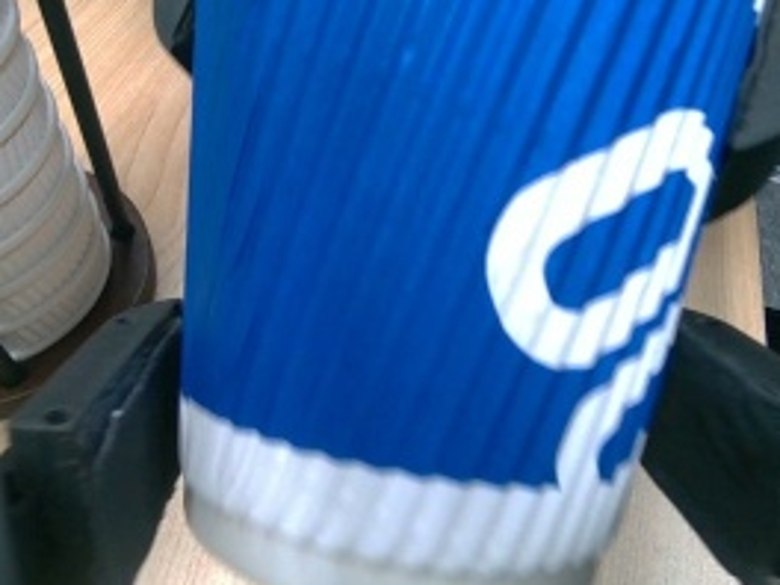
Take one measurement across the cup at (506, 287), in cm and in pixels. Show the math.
True span ≈ 5.2 cm
Opposite edges: (186, 275), (682, 294)
Span in pixels = √((682 - 186)² + (294 - 275)²) = 496 px
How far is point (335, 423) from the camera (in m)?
0.064
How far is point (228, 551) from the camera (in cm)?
7.2
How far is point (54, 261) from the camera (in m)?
0.190
